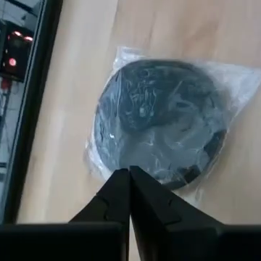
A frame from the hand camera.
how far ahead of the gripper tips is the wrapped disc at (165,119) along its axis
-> 1.0 centimetres
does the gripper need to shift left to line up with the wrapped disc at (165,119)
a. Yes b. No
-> b
